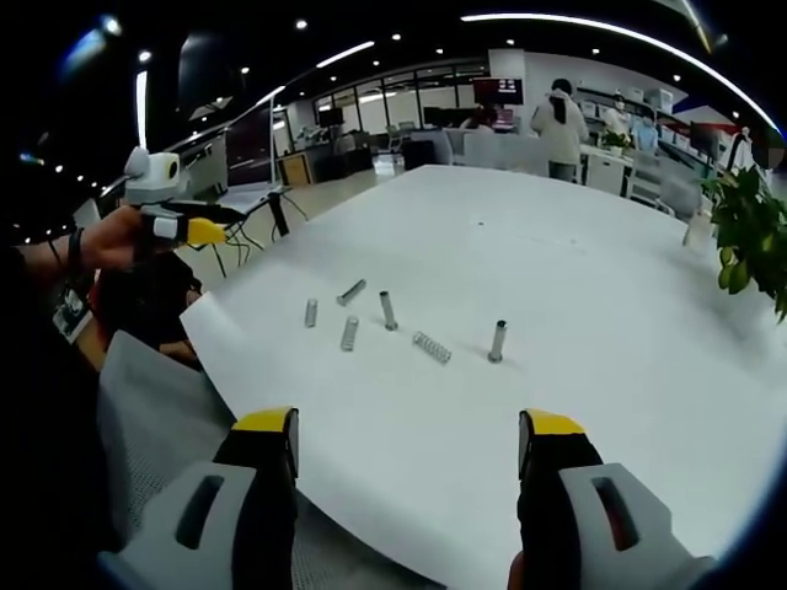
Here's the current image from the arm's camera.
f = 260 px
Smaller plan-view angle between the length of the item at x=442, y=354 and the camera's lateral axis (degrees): 47
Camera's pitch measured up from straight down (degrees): 52
